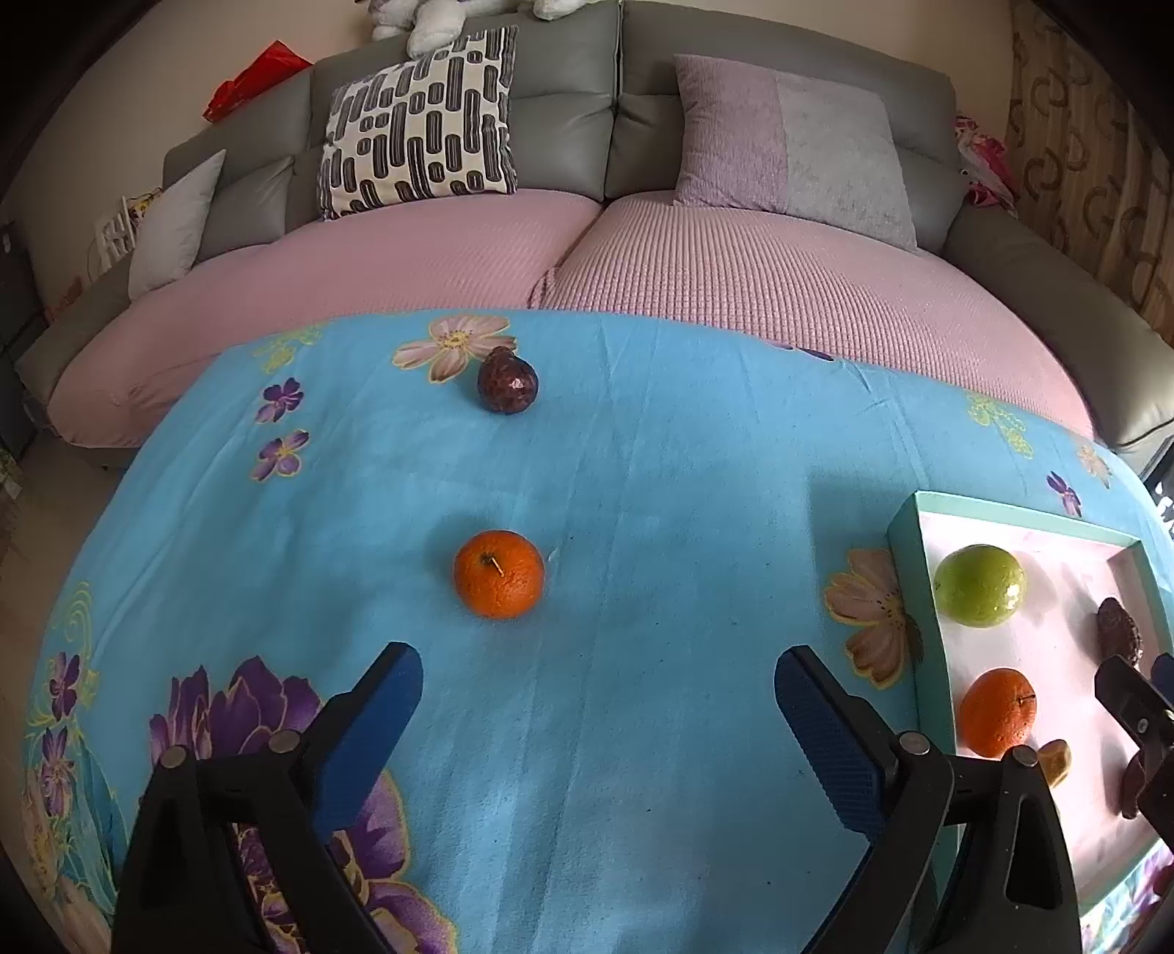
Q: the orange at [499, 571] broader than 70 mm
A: No
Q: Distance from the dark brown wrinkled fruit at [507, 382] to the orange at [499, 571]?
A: 115 mm
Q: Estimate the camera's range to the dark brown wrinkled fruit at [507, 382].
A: 231 mm
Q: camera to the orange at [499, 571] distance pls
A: 164 mm
